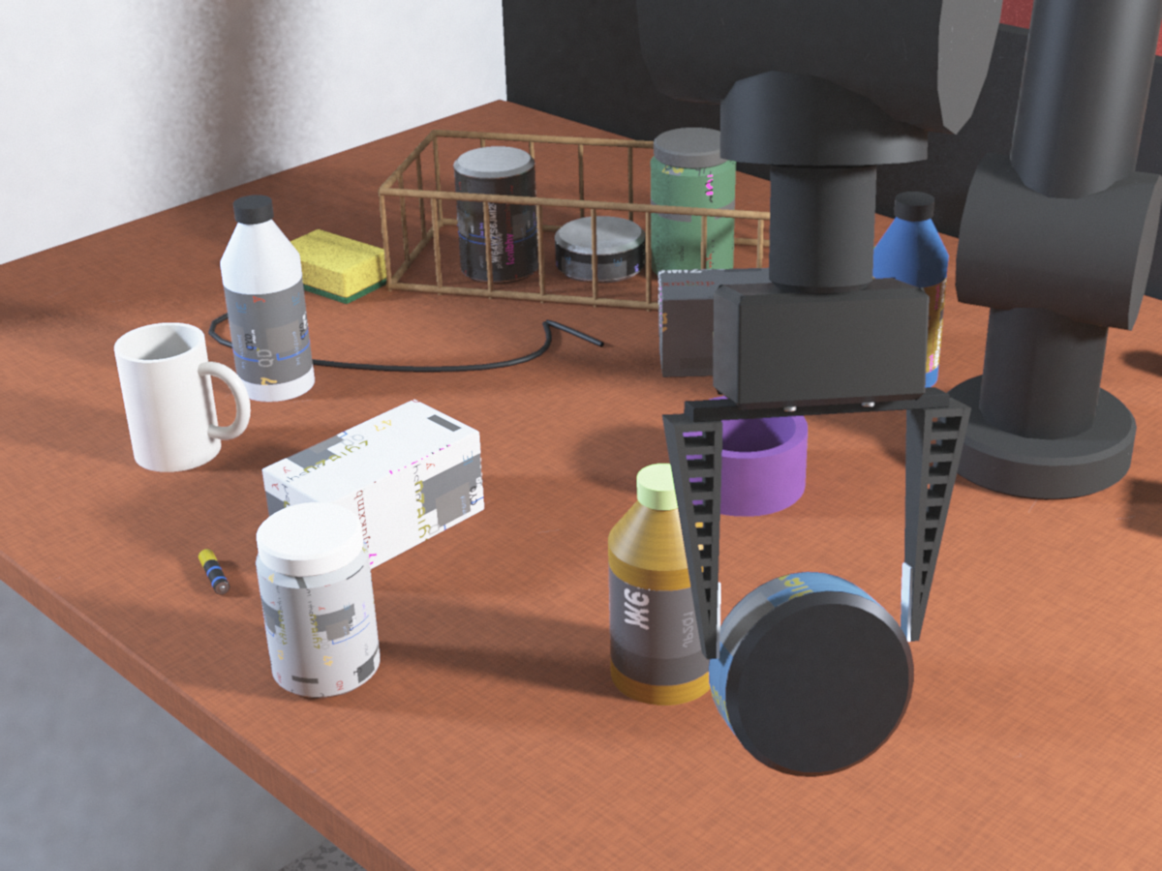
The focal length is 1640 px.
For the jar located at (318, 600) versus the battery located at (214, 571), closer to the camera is the jar.
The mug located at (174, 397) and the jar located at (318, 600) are 0.319 m apart.
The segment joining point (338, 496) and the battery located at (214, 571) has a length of 0.104 m.
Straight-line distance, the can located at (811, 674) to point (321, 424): 0.683 m.
